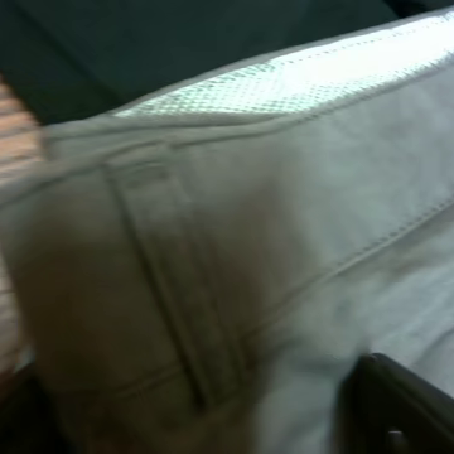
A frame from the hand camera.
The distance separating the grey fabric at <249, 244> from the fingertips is 0.03 m.
